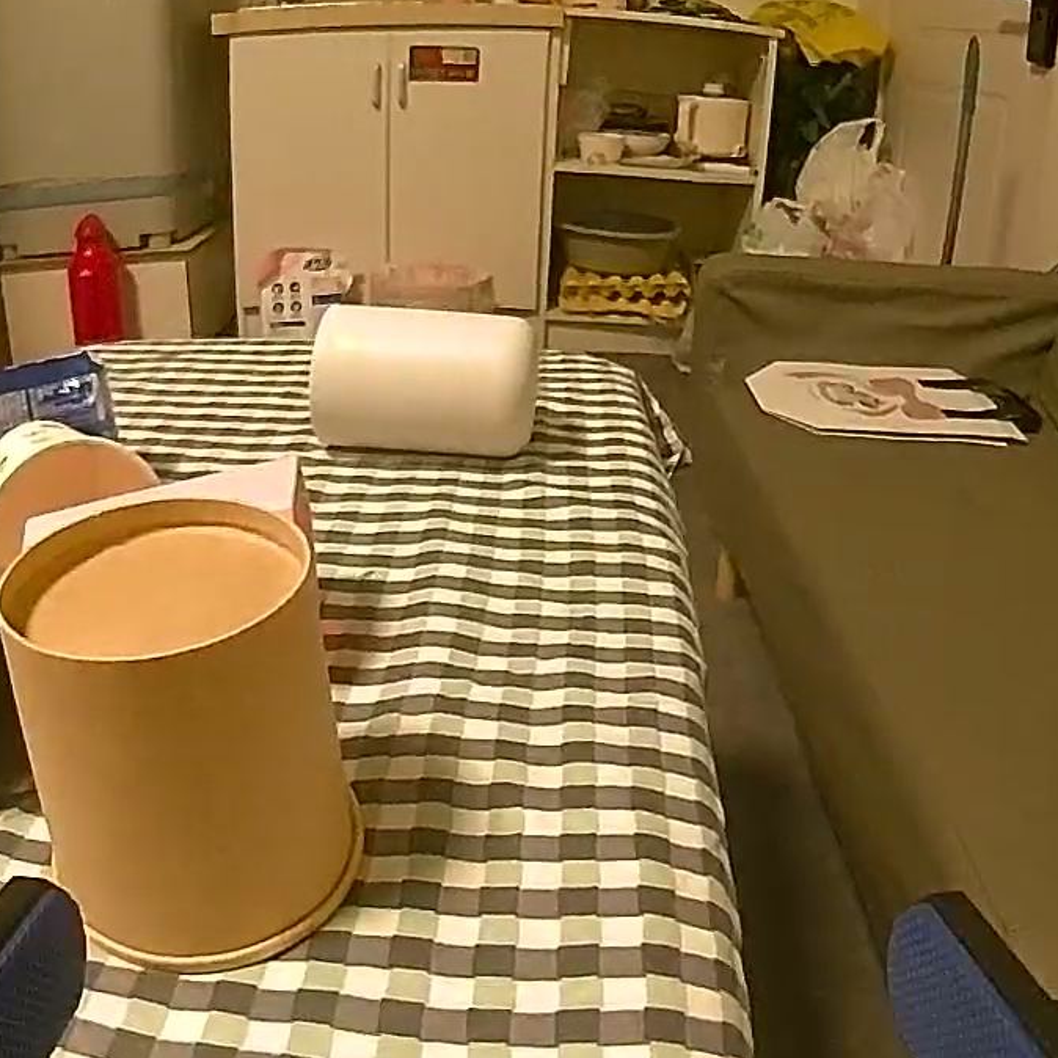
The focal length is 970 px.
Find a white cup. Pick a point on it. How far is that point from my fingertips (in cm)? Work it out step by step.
Where the fingertips would meet: at (499, 876), depth ≈ 12.9 cm
White cup: at (424, 383), depth ≈ 43.3 cm
Forward = object depth − fingertip depth = 43.3 − 12.9 = 30.4 cm
Right of the fingertips ≈ -3.1 cm
Down from the fingertips ≈ -13.9 cm
Straight-line distance = √(forward² + right² + down²) = √(30.4² + (-3.1)² + (-13.9)²) = 33.6 cm
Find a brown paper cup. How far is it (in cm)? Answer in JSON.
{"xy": [175, 736], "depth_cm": 18.6}
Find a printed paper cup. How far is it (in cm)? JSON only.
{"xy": [57, 479], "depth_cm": 30.9}
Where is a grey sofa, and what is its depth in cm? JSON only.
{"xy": [1016, 630], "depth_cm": 71.2}
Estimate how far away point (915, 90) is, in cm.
175.9
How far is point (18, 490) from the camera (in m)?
0.30
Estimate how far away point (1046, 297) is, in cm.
112.9
